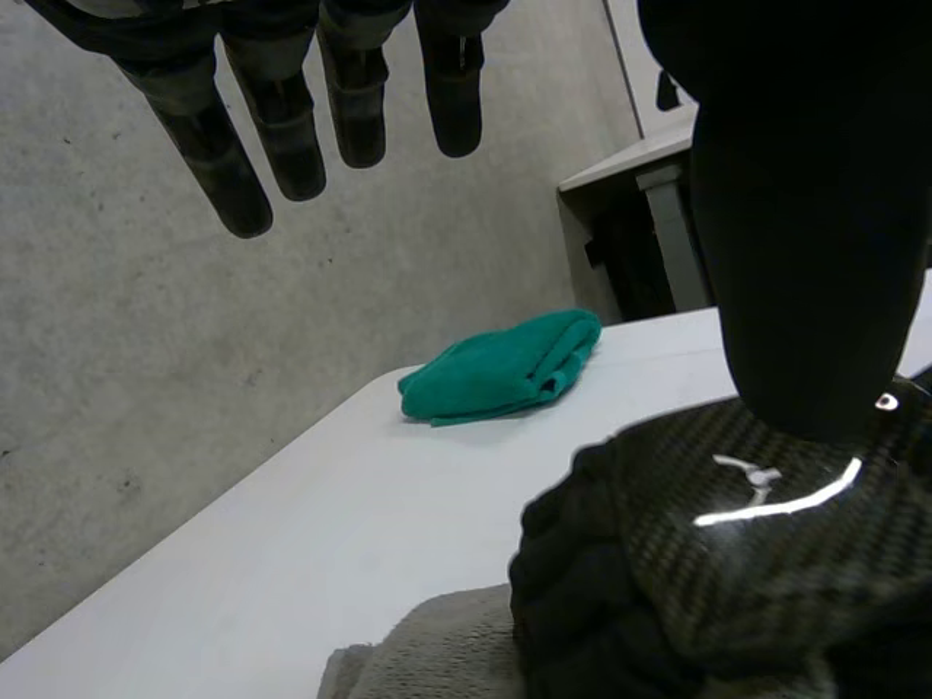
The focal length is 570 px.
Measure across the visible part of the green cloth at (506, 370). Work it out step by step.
True size ≈ 23.3 cm
Edge pixels: (401, 402), (594, 345)
Size in pixels = √((594 − 401)² + (402 − 345)²) = 201 px
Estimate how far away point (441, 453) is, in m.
0.58
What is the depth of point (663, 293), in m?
1.90
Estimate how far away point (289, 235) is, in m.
0.87
